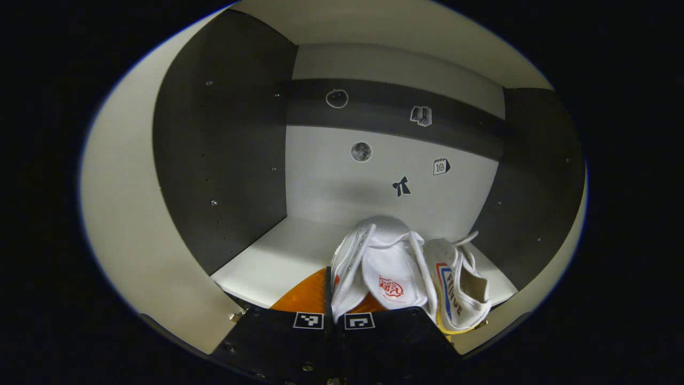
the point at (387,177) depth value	33 centimetres
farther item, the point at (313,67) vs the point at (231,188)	the point at (313,67)
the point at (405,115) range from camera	26 centimetres
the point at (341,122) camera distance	29 centimetres
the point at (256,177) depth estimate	25 centimetres
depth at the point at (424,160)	30 centimetres
